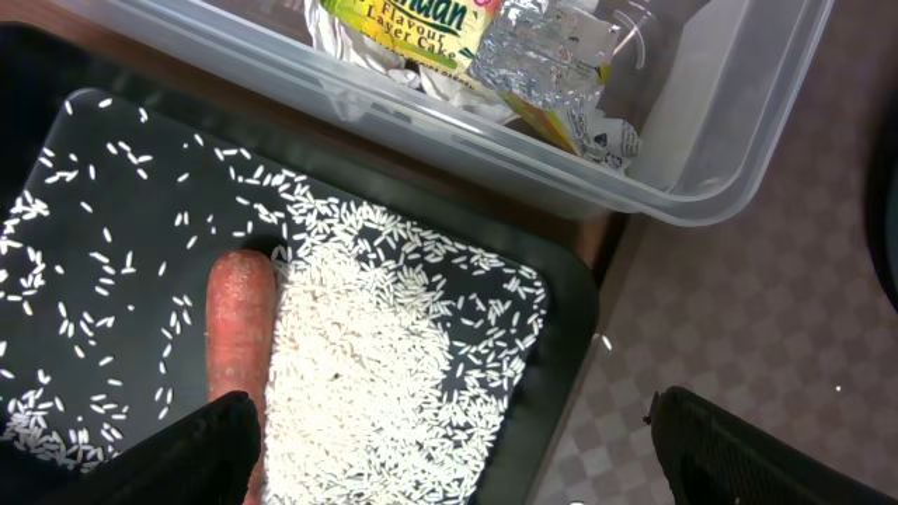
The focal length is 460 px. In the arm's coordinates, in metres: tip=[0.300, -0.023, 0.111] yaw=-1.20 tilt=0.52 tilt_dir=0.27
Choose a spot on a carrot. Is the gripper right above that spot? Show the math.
Carrot: at (239, 330)
Where the gripper would land: (435, 341)
Gap right in the picture ≈ -0.081 m
Gap up in the picture ≈ 0.007 m
Picture right, in the arm's axes = (cos(yaw), sin(yaw)) = (cos(-1.20), sin(-1.20)) = (0.362, -0.932)
Picture up, in the arm's axes = (-sin(yaw), cos(yaw)) = (0.932, 0.362)
Move = gap right × picture right + gap up × picture up = -0.081 × (0.362, -0.932) + 0.007 × (0.932, 0.362) = (-0.023, 0.078) m
Target = tip + move = (0.300, -0.023) + (-0.023, 0.078) = (0.277, 0.055) m
Length of the move = √((-0.023)² + 0.078²) = 0.081 m
Lined up (within 0.02 m)? 0.081 ≥ 0.02, so no
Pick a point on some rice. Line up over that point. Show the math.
Rice: at (379, 366)
Where the gripper would land: (435, 341)
Gap right in the picture ≈ -0.025 m
Gap up in the picture ≈ -0.012 m
Picture right, in the arm's axes = (cos(yaw), sin(yaw)) = (cos(-1.20), sin(-1.20)) = (0.362, -0.932)
Picture up, in the arm's axes = (-sin(yaw), cos(yaw)) = (0.932, 0.362)
Move = gap right × picture right + gap up × picture up = -0.025 × (0.362, -0.932) + (-0.012) × (0.932, 0.362) = (-0.020, 0.019) m
Target = tip + move = (0.300, -0.023) + (-0.020, 0.019) = (0.280, -0.004) m
Length of the move = √((-0.020)² + 0.019²) = 0.028 m
Lined up before the move (within 0.02 m)? 0.028 ≥ 0.02, so no
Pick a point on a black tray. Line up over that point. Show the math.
Black tray: at (83, 211)
Where the gripper would land: (435, 341)
Gap right in the picture ≈ -0.164 m
Gap up in the picture ≈ 0.058 m
Picture right, in the arm's axes = (cos(yaw), sin(yaw)) = (cos(-1.20), sin(-1.20)) = (0.362, -0.932)
Picture up, in the arm's axes = (-sin(yaw), cos(yaw)) = (0.932, 0.362)
Move = gap right × picture right + gap up × picture up = -0.164 × (0.362, -0.932) + 0.058 × (0.932, 0.362) = (-0.005, 0.174) m
Target = tip + move = (0.300, -0.023) + (-0.005, 0.174) = (0.295, 0.151) m
Length of the move = √((-0.005)² + 0.174²) = 0.174 m
Lined up before the move (within 0.02 m)? 0.174 ≥ 0.02, so no
